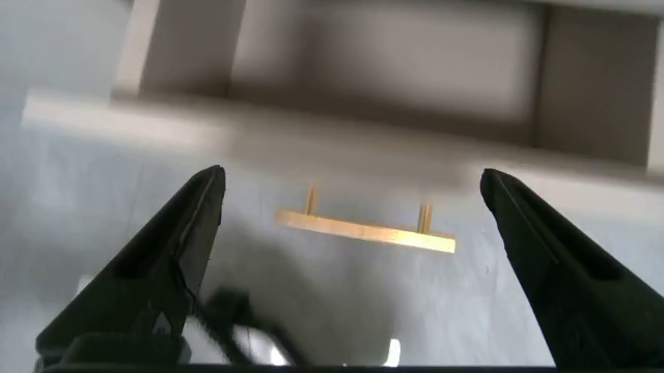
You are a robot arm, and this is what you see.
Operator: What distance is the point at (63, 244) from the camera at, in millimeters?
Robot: Roughly 747mm
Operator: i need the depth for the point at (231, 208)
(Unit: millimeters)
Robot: Roughly 757mm
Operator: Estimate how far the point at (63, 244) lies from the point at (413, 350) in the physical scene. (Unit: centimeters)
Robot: Roughly 79.2cm
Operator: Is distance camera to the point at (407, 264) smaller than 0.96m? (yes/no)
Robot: Yes
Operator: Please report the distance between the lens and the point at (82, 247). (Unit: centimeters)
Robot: Roughly 74.3cm
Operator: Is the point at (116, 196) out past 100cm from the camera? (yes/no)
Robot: No
